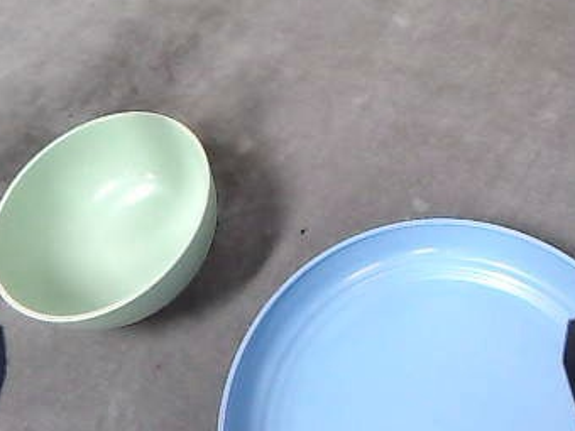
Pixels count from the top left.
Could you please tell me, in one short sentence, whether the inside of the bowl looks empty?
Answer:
Yes, the bowl looks empty.
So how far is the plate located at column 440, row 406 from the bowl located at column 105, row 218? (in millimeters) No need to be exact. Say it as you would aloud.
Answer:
Two hundred thirty-seven millimetres.
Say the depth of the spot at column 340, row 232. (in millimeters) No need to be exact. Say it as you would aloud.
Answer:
Four hundred thirty-six millimetres.
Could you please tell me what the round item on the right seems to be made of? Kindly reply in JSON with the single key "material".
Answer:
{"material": "plastic"}
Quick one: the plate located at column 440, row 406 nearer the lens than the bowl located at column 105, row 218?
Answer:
Yes.
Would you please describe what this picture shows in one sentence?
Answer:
A pale green bowl tilted on its side and a light blue plate, partly out of view, rest on a mottled grey-brown surface.
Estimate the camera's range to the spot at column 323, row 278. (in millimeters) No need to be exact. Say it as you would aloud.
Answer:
Four hundred three millimetres.
